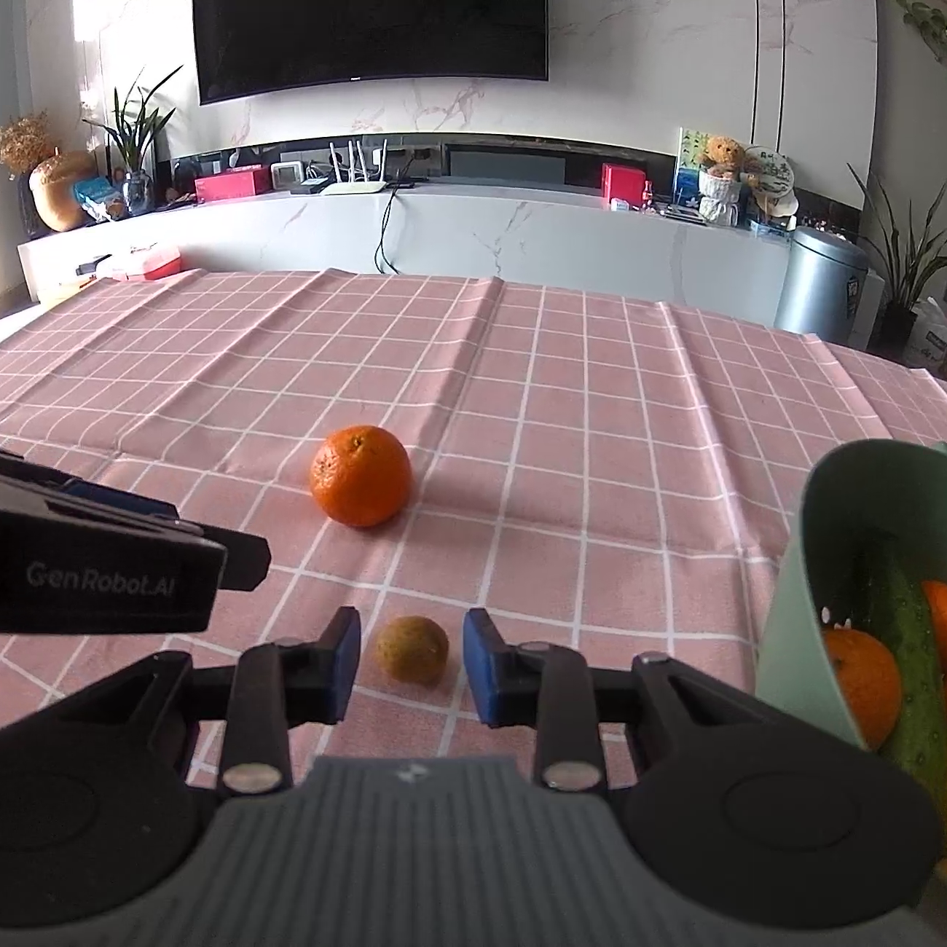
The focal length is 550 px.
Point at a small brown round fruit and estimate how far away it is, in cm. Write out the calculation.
Position in the image: (412, 649)
Endpoints: (374, 647), (449, 654)
Size in the image = √((449 - 374)² + (654 - 647)²) = 75 px
Physical size ≈ 2.5 cm
Distance from the camera = focal length × physical size / size in the image = 550 × 2.5 / 75 = 18.3 cm
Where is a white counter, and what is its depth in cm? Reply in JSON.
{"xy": [458, 226], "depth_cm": 151.2}
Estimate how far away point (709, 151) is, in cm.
129.6
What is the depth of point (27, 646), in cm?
19.2
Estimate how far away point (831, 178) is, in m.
1.221
